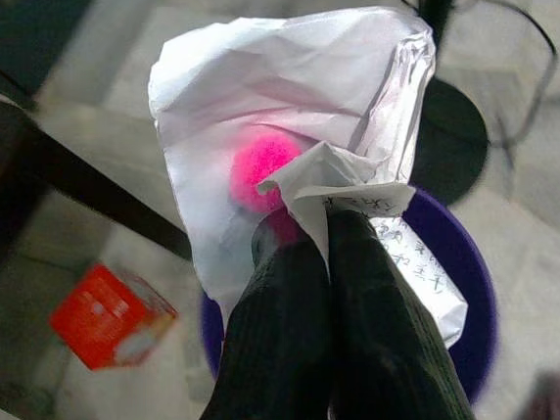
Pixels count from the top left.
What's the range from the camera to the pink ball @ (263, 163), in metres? Approximately 0.100 metres.
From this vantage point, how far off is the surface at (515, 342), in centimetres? Approximately 57.1 centimetres.
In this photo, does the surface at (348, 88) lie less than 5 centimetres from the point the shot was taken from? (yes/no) No.
